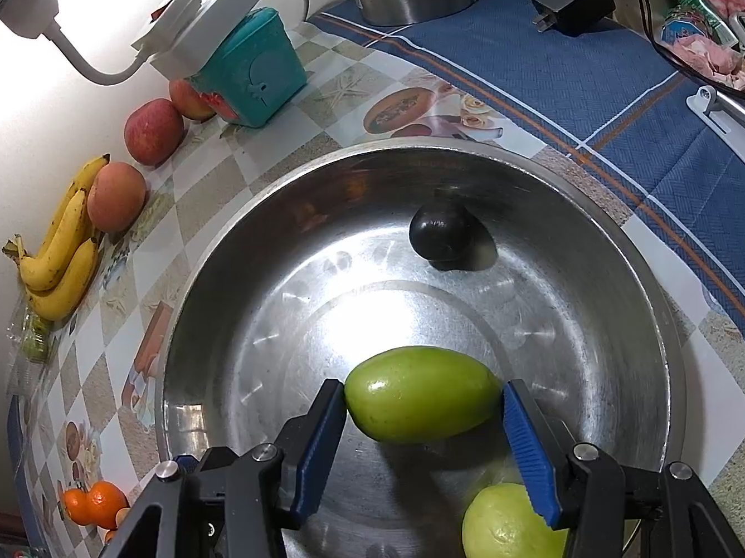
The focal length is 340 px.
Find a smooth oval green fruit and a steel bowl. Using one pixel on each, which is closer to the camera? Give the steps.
Smooth oval green fruit: pixel (408, 392), depth ≈ 10.5 cm
Steel bowl: pixel (312, 282), depth ≈ 17.1 cm
Comparison: 10.5 < 17.1
Closer: smooth oval green fruit
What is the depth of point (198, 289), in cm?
15.2
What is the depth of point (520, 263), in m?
0.149
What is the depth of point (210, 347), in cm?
15.8
